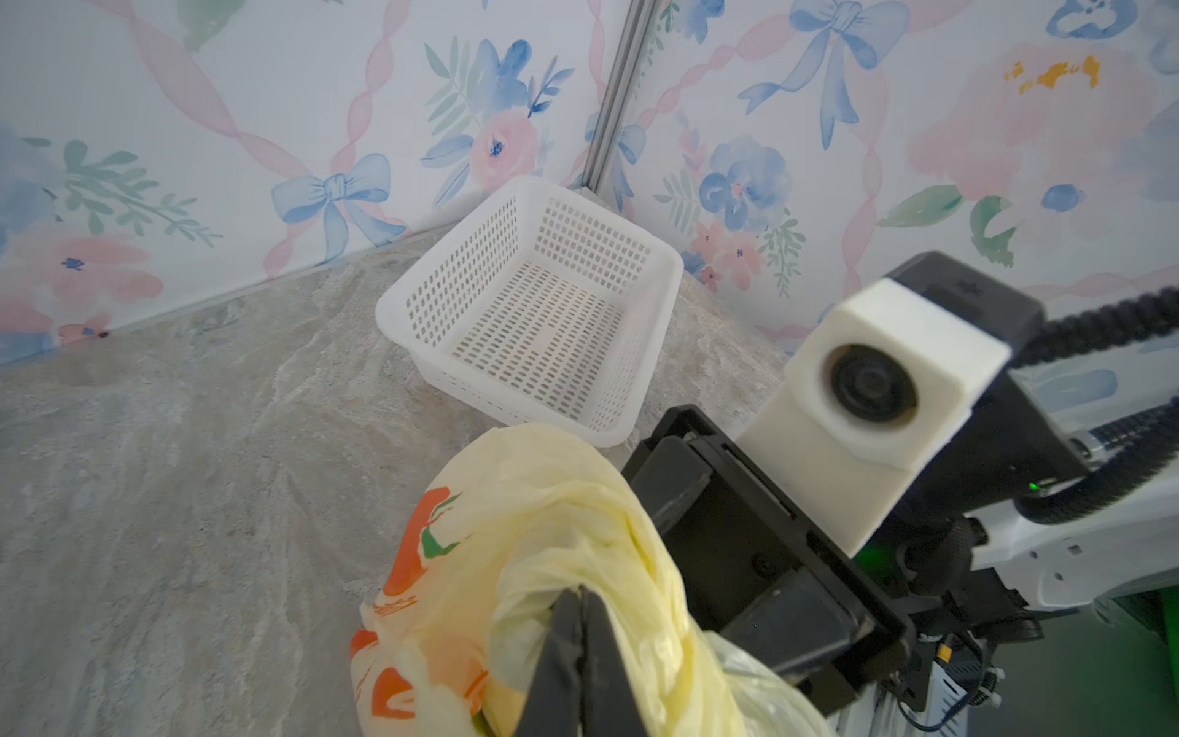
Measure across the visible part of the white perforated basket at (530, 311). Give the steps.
Real size ≈ 26.6 cm
Edge pixels: (429, 249), (653, 368)
Apparent size = √((653 − 429)² + (368 − 249)²) = 254 px
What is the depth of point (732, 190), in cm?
69.2
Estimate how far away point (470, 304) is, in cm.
53.0
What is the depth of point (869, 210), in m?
0.59
